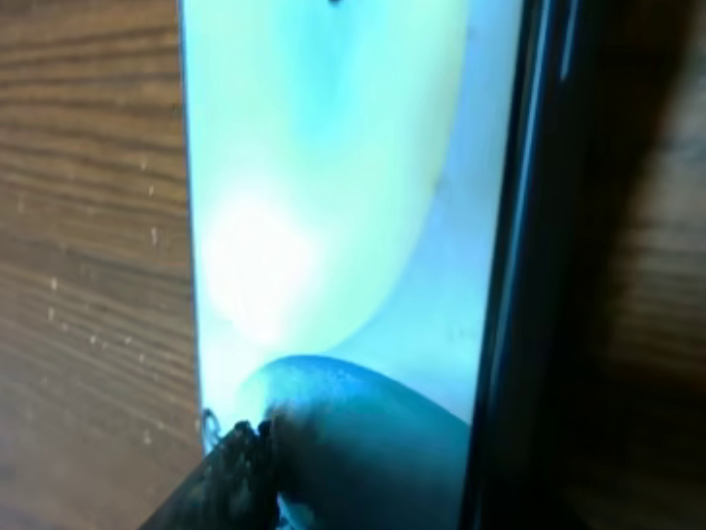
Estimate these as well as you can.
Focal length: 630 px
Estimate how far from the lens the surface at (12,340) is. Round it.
~20 centimeters

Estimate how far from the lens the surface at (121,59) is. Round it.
~13 centimeters

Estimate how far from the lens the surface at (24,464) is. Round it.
~22 centimeters

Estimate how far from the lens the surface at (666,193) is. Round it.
~7 centimeters

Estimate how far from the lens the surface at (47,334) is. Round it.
~18 centimeters

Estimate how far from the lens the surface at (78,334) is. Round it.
~17 centimeters

